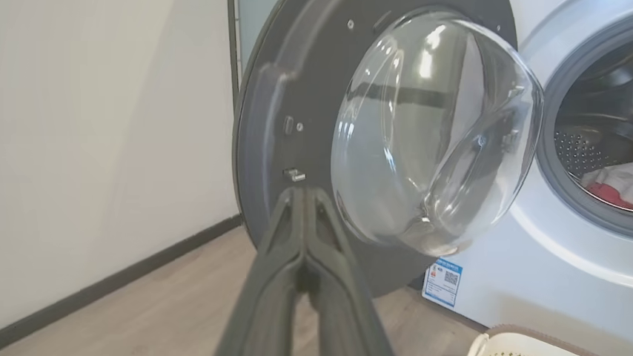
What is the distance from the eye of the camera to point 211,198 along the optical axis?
1.052 m

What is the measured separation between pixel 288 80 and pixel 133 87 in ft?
2.067

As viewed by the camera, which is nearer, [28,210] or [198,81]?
[28,210]

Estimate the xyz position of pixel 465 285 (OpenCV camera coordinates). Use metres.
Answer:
(0.309, 0.223, 0.772)

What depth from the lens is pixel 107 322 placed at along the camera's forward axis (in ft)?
2.715

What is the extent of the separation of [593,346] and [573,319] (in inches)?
2.23

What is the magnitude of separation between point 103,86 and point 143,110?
0.325 ft

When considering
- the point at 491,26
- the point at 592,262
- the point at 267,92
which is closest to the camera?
the point at 267,92

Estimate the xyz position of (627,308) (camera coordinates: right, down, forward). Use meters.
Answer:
(0.504, 0.213, 0.585)

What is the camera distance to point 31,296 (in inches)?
30.74

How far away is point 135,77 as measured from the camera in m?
0.786

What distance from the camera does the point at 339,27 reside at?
0.315 metres

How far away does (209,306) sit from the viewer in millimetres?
876

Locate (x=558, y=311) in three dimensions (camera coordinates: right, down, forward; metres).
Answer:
(0.436, 0.242, 0.662)

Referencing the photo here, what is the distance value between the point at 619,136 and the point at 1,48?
102.5 centimetres

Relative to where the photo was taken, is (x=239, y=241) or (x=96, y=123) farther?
(x=239, y=241)

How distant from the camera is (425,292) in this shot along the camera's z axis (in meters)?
0.849

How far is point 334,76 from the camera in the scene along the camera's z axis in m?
0.330

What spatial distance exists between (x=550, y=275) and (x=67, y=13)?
39.79 inches

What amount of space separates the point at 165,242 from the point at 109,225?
0.543 feet

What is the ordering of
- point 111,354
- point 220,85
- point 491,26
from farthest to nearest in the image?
1. point 220,85
2. point 111,354
3. point 491,26

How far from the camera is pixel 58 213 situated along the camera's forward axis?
76.9 centimetres

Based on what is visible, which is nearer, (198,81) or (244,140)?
(244,140)
